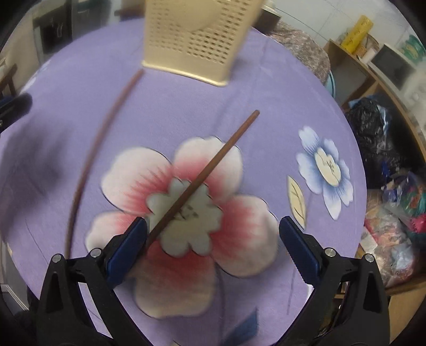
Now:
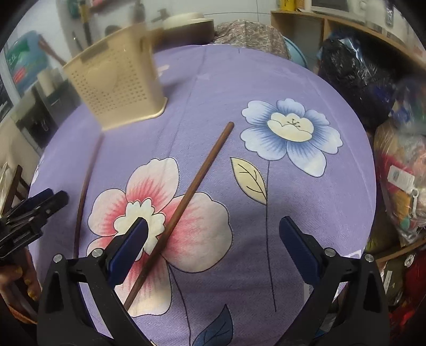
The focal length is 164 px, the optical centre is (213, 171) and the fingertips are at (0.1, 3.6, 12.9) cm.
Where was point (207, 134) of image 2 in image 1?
[270, 138]
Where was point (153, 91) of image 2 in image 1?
[231, 59]
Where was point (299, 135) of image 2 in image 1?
[331, 178]
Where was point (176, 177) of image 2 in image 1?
[240, 172]
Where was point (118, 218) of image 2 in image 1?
[155, 193]
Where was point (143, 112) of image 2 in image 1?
[205, 73]
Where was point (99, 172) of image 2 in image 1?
[132, 117]
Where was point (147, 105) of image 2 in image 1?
[218, 69]
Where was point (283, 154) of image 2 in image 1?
[320, 191]
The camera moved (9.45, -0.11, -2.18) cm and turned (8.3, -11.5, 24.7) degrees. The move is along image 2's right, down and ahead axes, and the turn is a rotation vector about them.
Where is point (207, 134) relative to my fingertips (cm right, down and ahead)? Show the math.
In image 1: (270, 138)
Lens distortion: small
Without the rotation = (270, 138) rotated by (-8.3, 11.5, -24.7) degrees = (291, 131)
Disparity in x = 291 - 207 = 84 px
Pixels from centre = 291 - 213 = 78 px
Depth = (focal length * move right - pixels from centre * move ahead) / disparity = (164 * 9.45 - 78 * (-2.18)) / 84 = (1549.8 - (-170.04)) / 84 = 1719.84 / 84 = 20.5 cm
Right of the camera ≈ -0.8 cm
Down from the camera ≈ -4.8 cm
Offset = (right, down, depth) - fingertips = (-0.8, -4.8, 20.5) - (0.1, 3.6, 12.9) = (-0.9, -8.4, 7.6) cm
Would the fingertips close on that exact spot? no
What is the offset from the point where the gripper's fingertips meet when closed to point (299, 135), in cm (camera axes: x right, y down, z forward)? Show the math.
In image 1: (331, 178)
Lens distortion: too large to triangulate
Estimated depth ≈ 17.9 cm
Right of the camera ≈ 10.6 cm
Down from the camera ≈ -4.5 cm
Offset = (right, down, depth) - fingertips = (10.6, -4.5, 17.9) - (0.1, 3.6, 12.9) = (10.5, -8.1, 5.0) cm
Would the fingertips close on that exact spot? no
